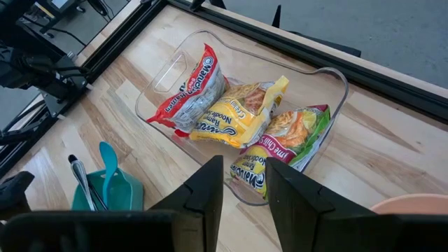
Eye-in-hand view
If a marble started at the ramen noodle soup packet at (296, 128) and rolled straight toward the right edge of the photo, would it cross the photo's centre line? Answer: no
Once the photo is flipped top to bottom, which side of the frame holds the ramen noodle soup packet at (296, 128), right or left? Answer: right
